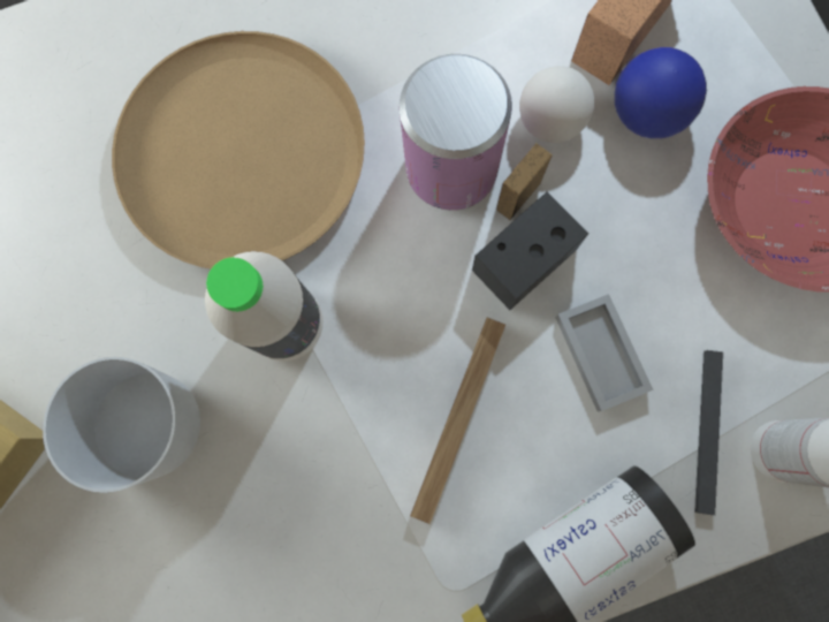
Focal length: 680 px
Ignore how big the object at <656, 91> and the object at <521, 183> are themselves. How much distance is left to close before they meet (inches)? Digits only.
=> 3
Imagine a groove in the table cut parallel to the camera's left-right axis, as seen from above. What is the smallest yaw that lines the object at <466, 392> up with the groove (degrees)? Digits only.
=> 68
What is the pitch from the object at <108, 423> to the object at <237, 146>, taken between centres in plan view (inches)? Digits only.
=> 9
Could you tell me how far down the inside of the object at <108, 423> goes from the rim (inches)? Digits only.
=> 2
